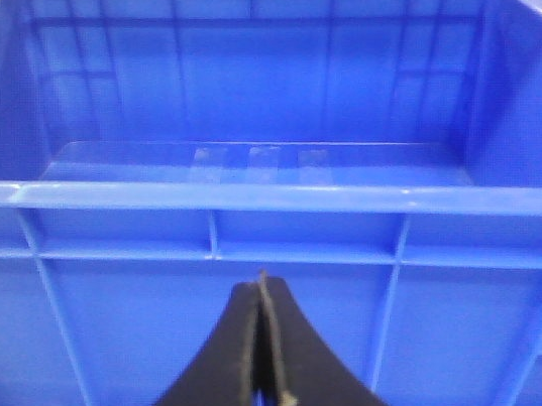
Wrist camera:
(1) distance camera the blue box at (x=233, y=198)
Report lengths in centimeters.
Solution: around 16.9 centimeters
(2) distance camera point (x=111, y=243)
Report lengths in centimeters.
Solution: around 18.5 centimeters
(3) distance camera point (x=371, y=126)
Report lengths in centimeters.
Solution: around 50.4 centimeters
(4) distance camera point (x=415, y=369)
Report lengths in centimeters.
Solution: around 23.0 centimeters
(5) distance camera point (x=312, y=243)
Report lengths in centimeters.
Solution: around 18.6 centimeters
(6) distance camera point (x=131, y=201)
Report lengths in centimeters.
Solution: around 16.9 centimeters
